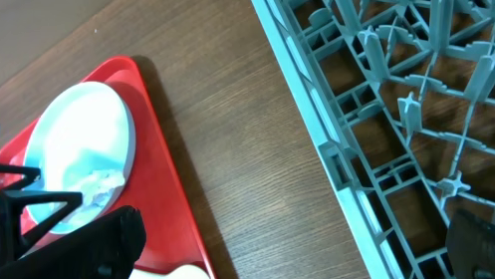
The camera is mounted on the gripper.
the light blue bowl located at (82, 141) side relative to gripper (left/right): Left
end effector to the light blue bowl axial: 27.8 cm
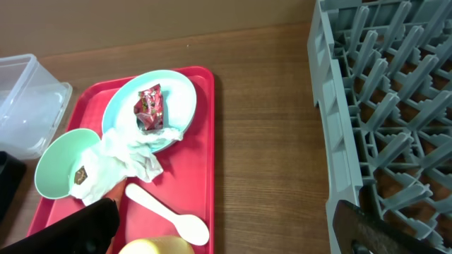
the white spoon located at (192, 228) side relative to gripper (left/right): Left
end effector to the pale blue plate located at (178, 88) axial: 35.6 cm
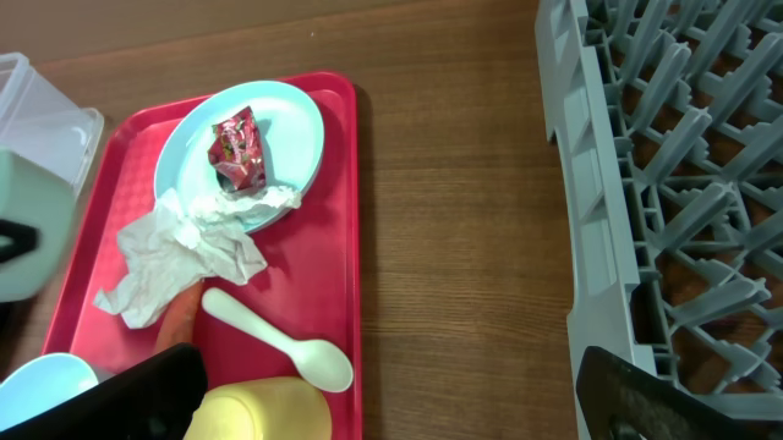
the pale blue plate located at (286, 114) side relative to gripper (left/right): Left
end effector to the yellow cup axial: 9.3 cm
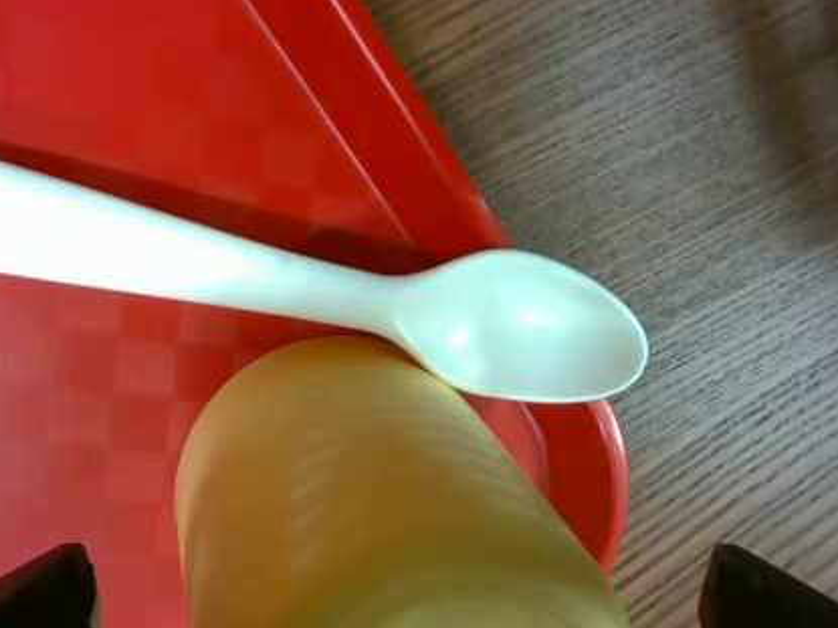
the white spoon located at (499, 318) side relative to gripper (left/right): Right
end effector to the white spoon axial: 6.4 cm
